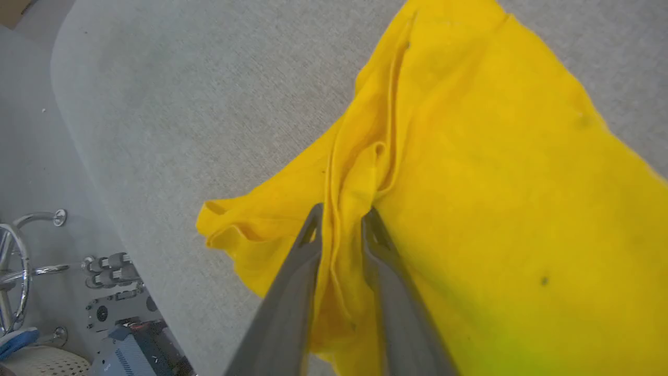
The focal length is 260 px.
From this vantage point, how far off is the garment at pixel x=496, y=183?
[A] 103 mm
[B] 179 mm
[C] 542 mm
[D] 311 mm
A

If you measured straight from the garment at pixel x=496, y=183 to pixel x=503, y=65 with a ruler, what would you get?
[A] 159 mm
[B] 88 mm
[C] 49 mm
[D] 287 mm
C

At what distance from the camera does pixel x=613, y=177 appear?
[A] 92 mm
[B] 48 mm
A

